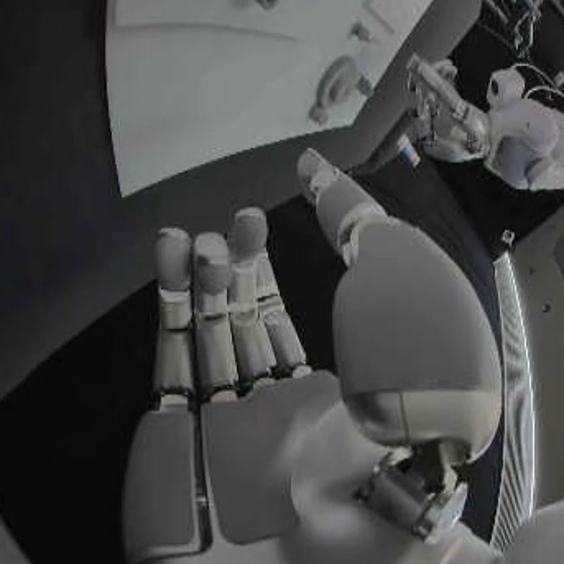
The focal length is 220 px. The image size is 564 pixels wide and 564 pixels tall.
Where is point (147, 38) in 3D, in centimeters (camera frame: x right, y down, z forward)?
(-7.8, -9.9, 7.8)

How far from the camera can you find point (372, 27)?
0.558ft

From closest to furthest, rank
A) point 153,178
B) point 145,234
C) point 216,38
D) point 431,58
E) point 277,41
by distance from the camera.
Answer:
point 216,38
point 277,41
point 153,178
point 145,234
point 431,58

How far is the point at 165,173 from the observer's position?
0.171m

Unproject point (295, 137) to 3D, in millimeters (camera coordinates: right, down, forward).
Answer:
(16, -164, 287)

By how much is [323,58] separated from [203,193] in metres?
0.179

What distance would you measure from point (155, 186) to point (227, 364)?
0.510 feet

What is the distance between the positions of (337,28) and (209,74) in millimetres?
134

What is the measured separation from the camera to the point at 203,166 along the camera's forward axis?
209 millimetres

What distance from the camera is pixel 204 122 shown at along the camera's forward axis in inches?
6.23

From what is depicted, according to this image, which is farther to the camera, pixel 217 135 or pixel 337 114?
pixel 337 114

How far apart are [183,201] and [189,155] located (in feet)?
0.195

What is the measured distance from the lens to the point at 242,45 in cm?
12.0

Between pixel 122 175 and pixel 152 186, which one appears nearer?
pixel 122 175

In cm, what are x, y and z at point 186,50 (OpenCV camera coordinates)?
(-6.3, -10.9, 9.9)

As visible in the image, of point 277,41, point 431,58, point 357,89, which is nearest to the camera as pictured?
point 277,41

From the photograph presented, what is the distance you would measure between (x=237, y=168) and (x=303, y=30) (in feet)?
0.491

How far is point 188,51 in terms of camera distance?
0.101 meters

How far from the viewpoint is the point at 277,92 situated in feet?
0.602

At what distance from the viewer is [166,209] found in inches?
8.50

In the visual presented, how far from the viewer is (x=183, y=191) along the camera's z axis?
0.705 feet

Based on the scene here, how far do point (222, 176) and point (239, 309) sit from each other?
17.7cm

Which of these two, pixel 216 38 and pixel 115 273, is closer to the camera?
pixel 216 38
